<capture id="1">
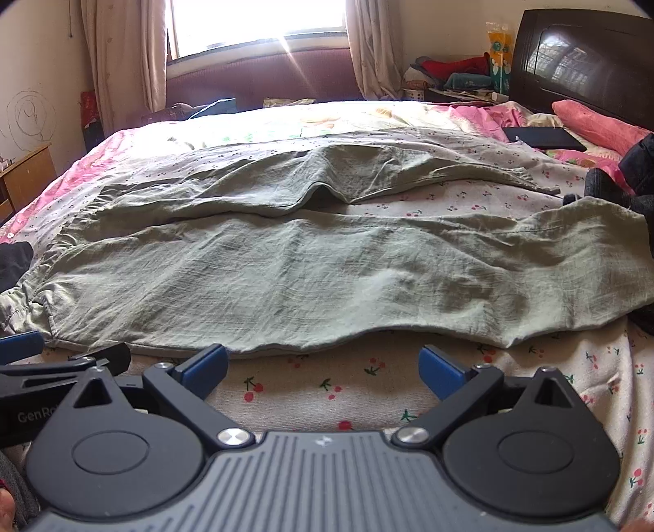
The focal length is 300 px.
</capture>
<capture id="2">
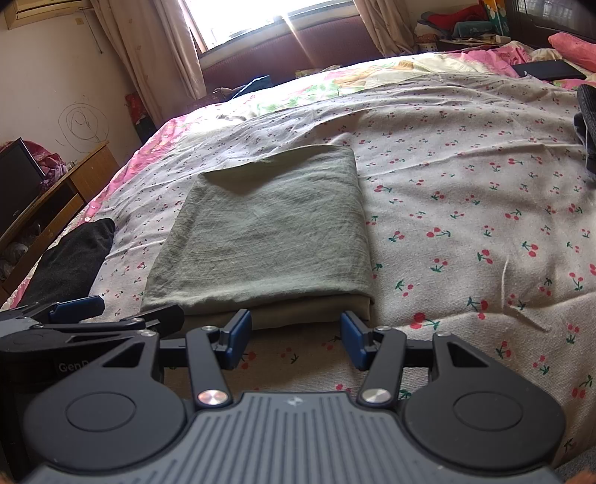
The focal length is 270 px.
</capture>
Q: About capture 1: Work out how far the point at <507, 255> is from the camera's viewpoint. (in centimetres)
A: 25.1
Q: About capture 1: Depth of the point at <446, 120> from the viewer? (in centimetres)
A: 67.6
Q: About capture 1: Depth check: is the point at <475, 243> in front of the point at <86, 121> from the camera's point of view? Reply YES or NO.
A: YES
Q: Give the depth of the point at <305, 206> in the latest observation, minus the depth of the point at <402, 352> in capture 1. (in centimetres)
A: 6.3
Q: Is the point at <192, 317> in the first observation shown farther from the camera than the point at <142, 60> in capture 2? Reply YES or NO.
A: NO
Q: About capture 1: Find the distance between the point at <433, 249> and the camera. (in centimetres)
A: 26.0
